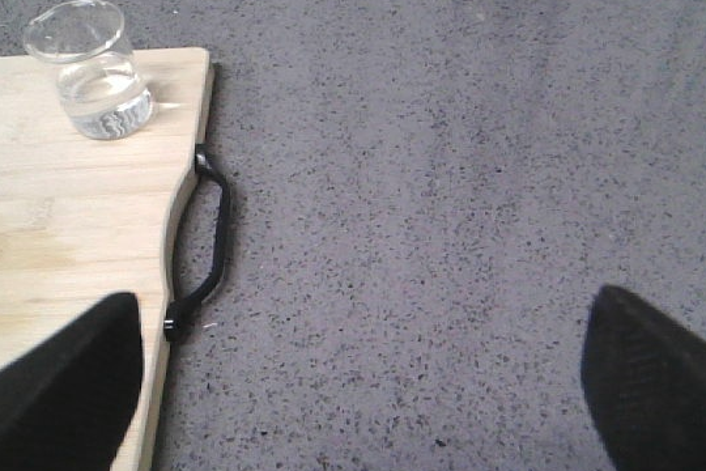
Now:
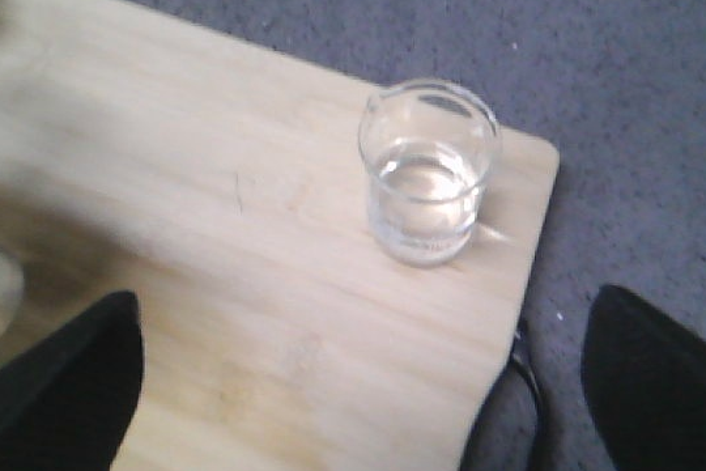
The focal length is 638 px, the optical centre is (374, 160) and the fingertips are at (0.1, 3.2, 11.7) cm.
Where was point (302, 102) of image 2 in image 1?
[8, 79]
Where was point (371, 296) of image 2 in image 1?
[87, 165]
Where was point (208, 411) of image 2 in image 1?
out of view
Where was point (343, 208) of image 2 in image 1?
[53, 126]
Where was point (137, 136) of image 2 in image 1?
out of view
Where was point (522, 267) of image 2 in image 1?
[192, 116]
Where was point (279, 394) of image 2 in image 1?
[27, 236]
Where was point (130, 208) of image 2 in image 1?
out of view
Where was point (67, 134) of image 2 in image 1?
out of view
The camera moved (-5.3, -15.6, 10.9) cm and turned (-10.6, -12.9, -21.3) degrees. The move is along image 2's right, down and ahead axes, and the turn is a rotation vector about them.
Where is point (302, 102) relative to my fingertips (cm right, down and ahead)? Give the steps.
Same point in image 1: (8, 79)
Lens distortion: small
Without the rotation = (8, 79) rotated by (10.6, 12.9, 21.3) degrees = (234, -130)
Disparity in y = -130 − 102 = -232 px
Pixels from centre = -130 − 160 = -290 px
Depth = (focal length × move down − pixels from centre × move ahead) / disparity = (638 × (-15.6) − (-290) × 10.9) / (-232) = (-9952.8 − (-3161)) / (-232) = -6791.8 / (-232) = 29.3 cm
Right of the camera = (x − centre x) × depth / focal length = (302 − 374) × 29.3 / 638 = -3.3 cm
Down from the camera = (y − centre y) × depth / focal length = (102 − 160) × 29.3 / 638 = -2.7 cm
Offset = (right, down, depth) − fingertips = (-3.3, -2.7, 29.3) − (0.1, 3.2, 11.7) = (-3.4, -5.9, 17.6) cm
If I closed now, would that point be between the fingertips? no
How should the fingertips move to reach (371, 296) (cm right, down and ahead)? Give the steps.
Same point in image 1: (87, 165)
Lens distortion: small
Without the rotation = (87, 165) rotated by (10.6, 12.9, 21.3) degrees = (276, -24)
Disparity in y = -24 − 296 = -320 px
Pixels from centre = -24 − 160 = -184 px
Depth = (focal length × move down − pixels from centre × move ahead) / disparity = (638 × (-15.6) − (-184) × 10.9) / (-320) = (-9952.8 − (-2005.6)) / (-320) = -7947.2 / (-320) = 24.8 cm
Right of the camera = (x − centre x) × depth / focal length = (371 − 374) × 24.8 / 638 = -0.1 cm
Down from the camera = (y − centre y) × depth / focal length = (296 − 160) × 24.8 / 638 = 5.3 cm
Offset = (right, down, depth) − fingertips = (-0.1, 5.3, 24.8) − (0.1, 3.2, 11.7) = (-0.2, 2.1, 13.1) cm
If I closed now, would that point be between the fingertips? no
